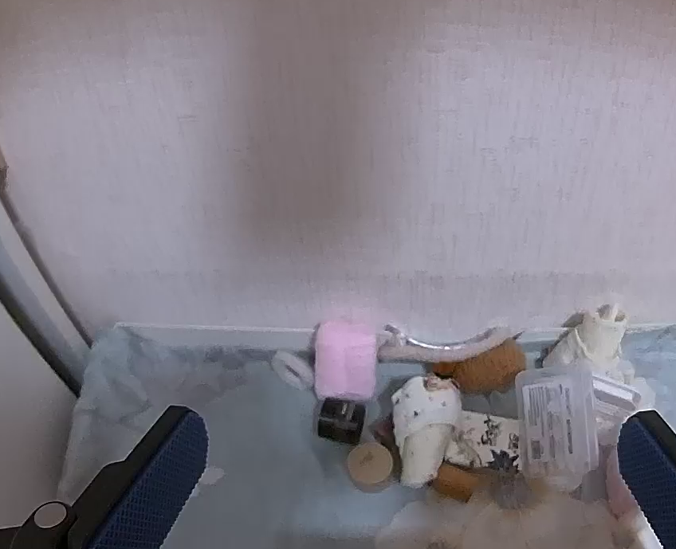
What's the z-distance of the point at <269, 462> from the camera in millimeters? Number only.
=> 404
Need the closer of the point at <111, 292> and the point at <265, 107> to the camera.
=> point at <265, 107>
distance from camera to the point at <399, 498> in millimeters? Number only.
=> 375
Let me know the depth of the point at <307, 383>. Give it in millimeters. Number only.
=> 446
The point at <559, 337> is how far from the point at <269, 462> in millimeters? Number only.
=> 296
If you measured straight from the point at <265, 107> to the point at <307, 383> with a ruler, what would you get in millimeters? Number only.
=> 252
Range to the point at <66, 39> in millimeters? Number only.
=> 269
